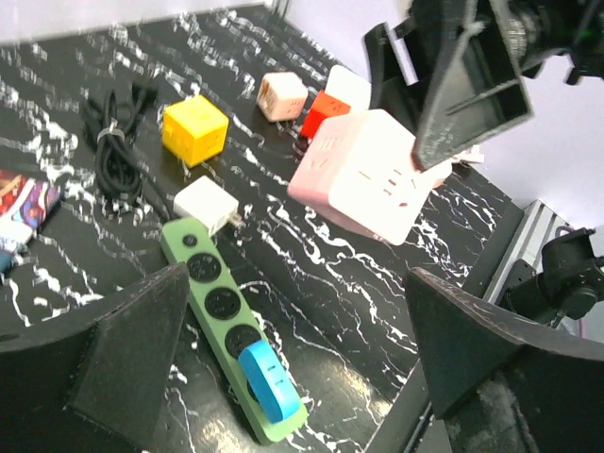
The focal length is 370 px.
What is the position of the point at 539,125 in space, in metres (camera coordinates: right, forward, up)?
(0.439, 0.678, 0.194)

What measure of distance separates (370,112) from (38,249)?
36.3 centimetres

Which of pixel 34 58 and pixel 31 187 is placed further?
pixel 34 58

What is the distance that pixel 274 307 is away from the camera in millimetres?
425

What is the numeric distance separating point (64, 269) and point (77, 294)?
32mm

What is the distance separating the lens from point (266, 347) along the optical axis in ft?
0.994

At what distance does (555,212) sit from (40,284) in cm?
87.4

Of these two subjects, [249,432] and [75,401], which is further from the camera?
[249,432]

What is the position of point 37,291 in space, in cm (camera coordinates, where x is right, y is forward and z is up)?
(-25.6, 35.1, -5.9)

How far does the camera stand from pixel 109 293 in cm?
37.1

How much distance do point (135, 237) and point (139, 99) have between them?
0.227m

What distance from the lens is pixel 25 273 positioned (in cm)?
35.6

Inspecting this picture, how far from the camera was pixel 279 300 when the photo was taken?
1.416 feet

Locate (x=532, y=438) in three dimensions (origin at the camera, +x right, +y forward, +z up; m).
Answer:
(0.045, 0.071, -0.041)

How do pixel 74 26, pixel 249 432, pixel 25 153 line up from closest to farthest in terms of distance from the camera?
pixel 249 432 → pixel 25 153 → pixel 74 26

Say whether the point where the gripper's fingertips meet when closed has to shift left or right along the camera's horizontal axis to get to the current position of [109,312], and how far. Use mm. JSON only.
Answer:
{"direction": "left", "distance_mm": 47}

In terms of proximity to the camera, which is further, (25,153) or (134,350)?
(25,153)

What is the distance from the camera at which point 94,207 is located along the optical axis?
16.52 inches

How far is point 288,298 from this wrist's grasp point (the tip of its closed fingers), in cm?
29.5

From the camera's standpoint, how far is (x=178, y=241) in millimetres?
398

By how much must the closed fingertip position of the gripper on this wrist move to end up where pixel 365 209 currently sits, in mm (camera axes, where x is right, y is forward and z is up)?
(36, 54, 31)

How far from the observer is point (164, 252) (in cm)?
40.7

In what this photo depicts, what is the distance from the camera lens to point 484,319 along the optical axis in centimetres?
9.3

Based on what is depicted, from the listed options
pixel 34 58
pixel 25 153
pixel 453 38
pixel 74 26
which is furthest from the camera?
pixel 74 26

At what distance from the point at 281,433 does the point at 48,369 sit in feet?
1.000

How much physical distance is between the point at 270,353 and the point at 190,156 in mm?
298

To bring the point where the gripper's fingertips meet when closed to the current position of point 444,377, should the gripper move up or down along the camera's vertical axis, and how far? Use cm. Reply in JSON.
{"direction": "down", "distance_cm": 2.5}
